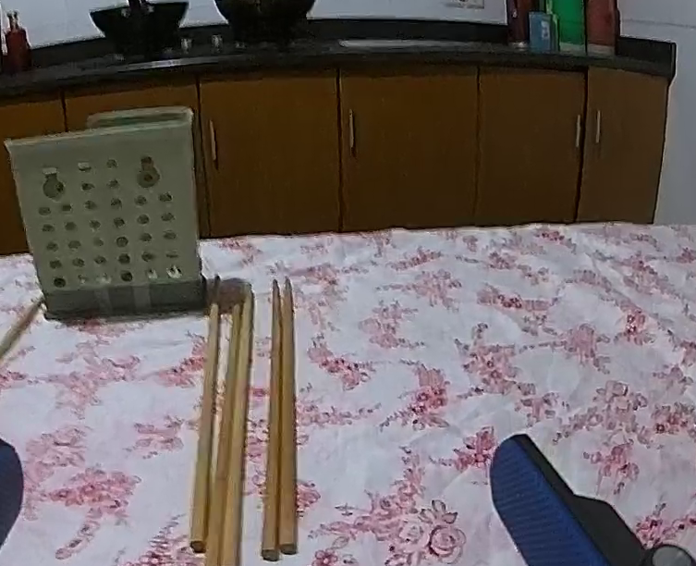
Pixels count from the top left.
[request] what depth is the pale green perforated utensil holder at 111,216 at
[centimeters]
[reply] about 37.3cm
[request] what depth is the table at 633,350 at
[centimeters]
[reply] about 36.7cm
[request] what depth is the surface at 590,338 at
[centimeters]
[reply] about 38.4cm
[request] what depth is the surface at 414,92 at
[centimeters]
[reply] about 152.2cm
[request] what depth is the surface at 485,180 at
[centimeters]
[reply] about 167.0cm
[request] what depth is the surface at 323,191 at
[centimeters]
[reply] about 159.7cm
